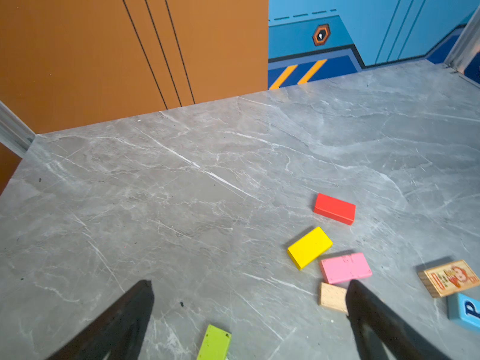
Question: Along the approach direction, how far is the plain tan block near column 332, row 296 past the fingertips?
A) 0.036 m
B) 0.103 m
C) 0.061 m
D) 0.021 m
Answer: B

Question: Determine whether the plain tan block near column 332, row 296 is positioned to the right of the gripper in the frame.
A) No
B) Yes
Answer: B

